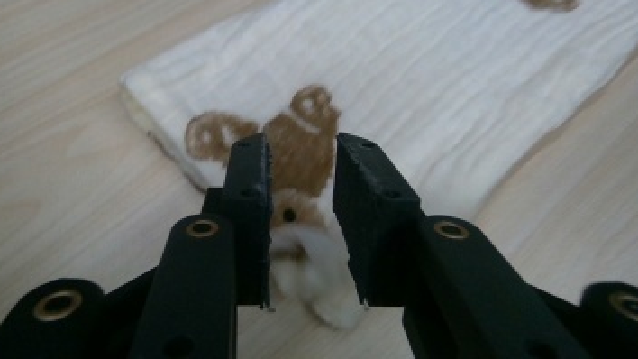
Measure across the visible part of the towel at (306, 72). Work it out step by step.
Real span ≈ 22.8 cm
Edges: (128, 72), (615, 72)
Apparent span = 615 - 128 = 487 px
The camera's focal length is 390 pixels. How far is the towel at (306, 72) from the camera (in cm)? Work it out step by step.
Distance = focal length · real span / apparent span = 390 · 22.8 / 487 = 18.3 cm
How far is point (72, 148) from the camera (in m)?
0.169
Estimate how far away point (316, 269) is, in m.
0.143
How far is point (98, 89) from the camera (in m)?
0.183
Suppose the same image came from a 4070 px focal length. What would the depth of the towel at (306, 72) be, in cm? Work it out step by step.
Distance = focal length · real span / apparent span = 4070 · 22.8 / 487 = 190.5 cm
